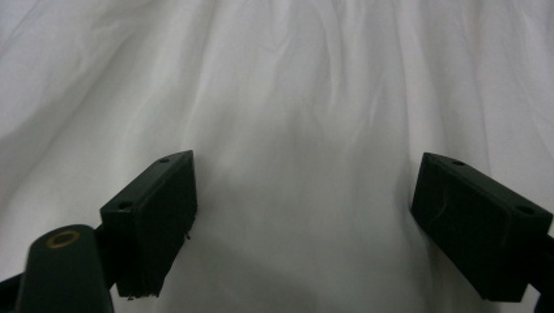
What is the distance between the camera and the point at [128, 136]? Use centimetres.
Looks like 13.7 cm.
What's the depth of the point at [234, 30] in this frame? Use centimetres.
15.8 cm.
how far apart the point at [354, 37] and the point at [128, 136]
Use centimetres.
Somewhere around 13.0 cm.
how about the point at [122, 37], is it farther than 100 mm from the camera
Yep.
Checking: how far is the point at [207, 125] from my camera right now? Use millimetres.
Looks like 138 mm.
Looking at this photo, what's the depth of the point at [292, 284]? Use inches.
I'd say 3.7 in.
